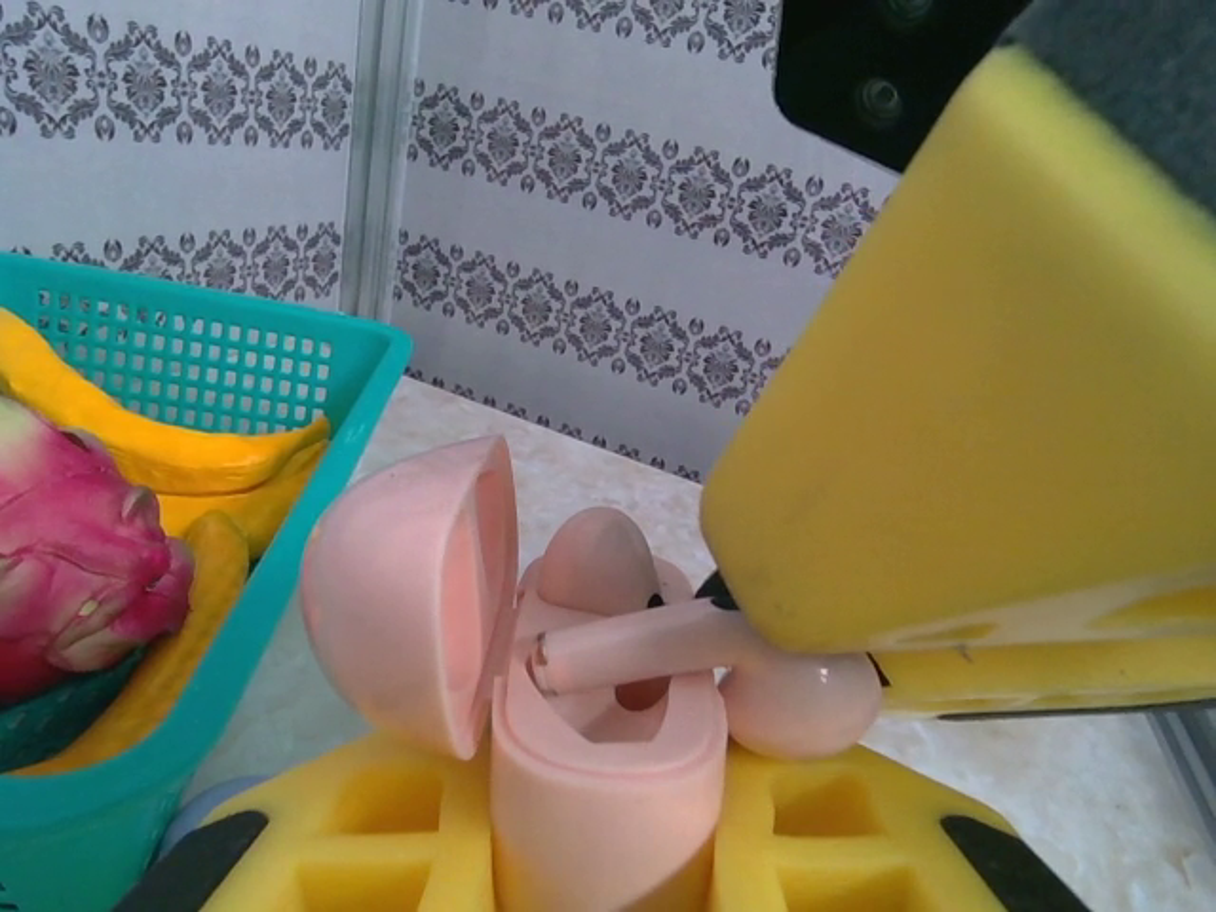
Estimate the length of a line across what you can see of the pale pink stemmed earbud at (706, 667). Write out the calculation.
True size ~ 3.2 cm
Opposite edges: (560, 628), (875, 713)
Size in pixels = sqrt((875 - 560)**2 + (713 - 628)**2) = 326 px
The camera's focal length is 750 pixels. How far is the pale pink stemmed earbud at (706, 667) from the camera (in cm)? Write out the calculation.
Distance = focal length * true size / size in pixels = 750 * 3.2 / 326 = 7.4 cm
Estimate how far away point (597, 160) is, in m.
0.624
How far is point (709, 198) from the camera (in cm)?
60.2
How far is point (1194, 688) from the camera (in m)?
0.084
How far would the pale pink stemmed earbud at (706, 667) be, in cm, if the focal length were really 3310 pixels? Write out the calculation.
Distance = focal length * true size / size in pixels = 3310 * 3.2 / 326 = 32.5 cm
